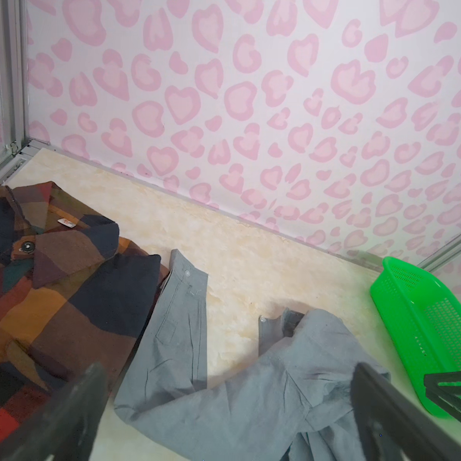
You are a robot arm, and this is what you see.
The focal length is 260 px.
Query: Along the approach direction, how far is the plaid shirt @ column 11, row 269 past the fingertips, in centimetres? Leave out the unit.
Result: 16.5
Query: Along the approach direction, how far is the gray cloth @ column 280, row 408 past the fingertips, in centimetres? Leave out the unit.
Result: 16.1
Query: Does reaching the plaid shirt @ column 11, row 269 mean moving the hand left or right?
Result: left
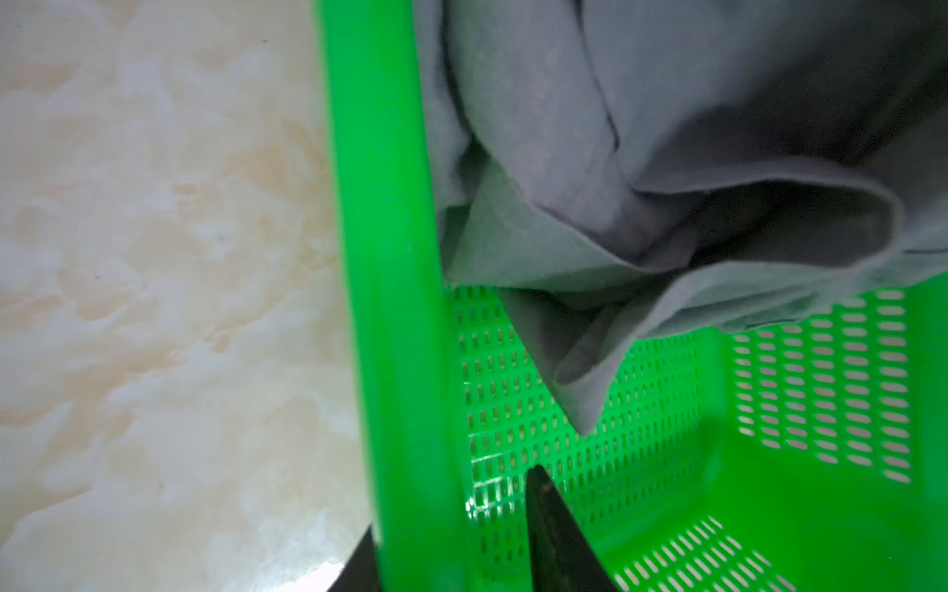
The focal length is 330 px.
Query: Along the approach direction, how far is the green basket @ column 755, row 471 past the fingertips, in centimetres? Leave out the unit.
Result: 6.2
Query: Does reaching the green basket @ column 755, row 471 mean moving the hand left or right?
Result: right
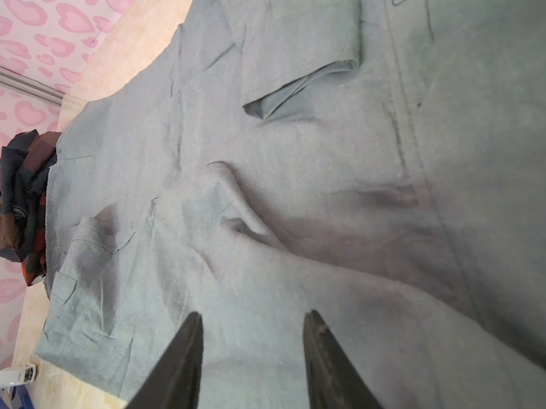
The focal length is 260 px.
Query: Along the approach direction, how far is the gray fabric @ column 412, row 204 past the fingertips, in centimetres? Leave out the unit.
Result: 4.0
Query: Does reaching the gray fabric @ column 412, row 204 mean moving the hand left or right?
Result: right
